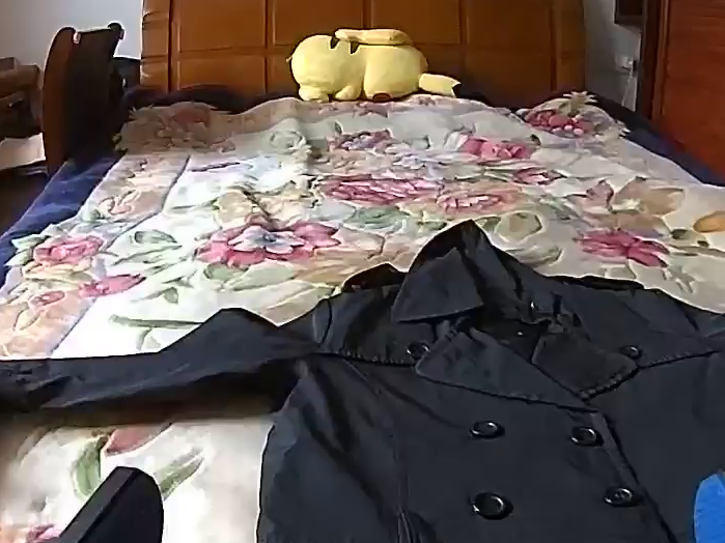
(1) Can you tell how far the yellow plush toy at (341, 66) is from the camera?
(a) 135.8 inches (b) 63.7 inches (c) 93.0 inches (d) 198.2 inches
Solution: (b)
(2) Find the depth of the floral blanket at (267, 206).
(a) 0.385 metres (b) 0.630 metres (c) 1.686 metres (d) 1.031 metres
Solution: (d)
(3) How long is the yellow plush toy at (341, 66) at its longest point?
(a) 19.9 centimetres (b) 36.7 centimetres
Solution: (b)
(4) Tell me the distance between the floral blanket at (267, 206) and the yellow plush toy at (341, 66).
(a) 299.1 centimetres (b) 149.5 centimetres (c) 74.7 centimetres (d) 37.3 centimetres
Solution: (c)
